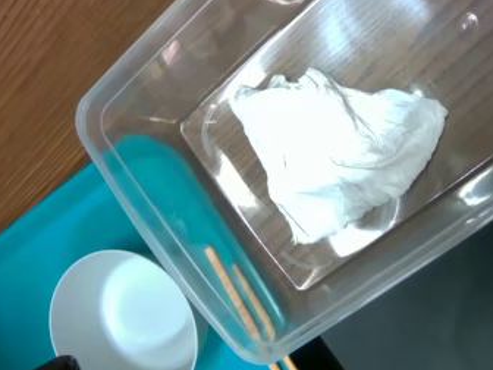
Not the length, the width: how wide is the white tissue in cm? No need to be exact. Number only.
12
